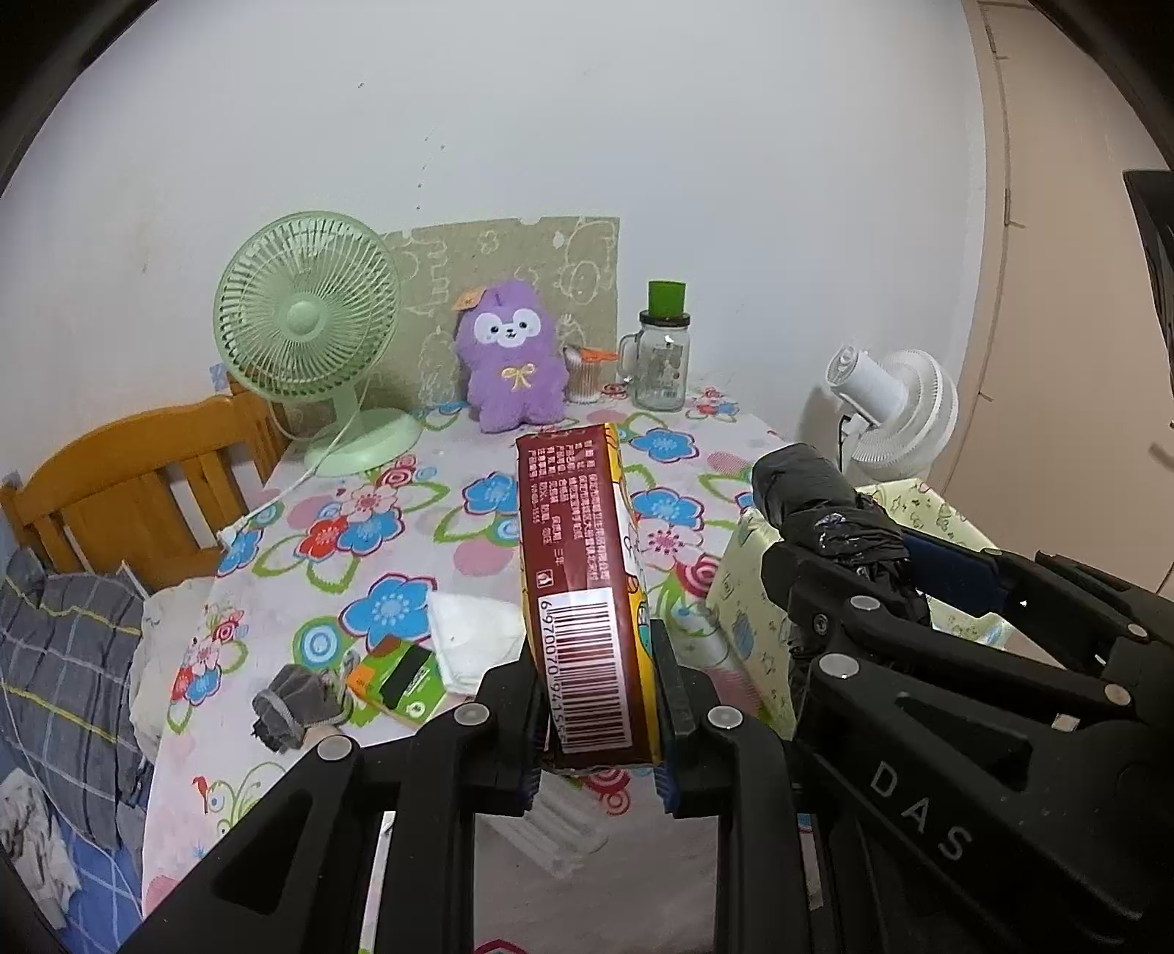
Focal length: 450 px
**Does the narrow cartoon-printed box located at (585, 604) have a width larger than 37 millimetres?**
No

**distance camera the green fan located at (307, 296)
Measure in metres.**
Looks like 0.346 metres.

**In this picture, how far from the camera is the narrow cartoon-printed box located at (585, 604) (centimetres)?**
It's roughly 8.4 centimetres from the lens.

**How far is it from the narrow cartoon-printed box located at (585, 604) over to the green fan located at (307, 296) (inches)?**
I get 17.7 inches.

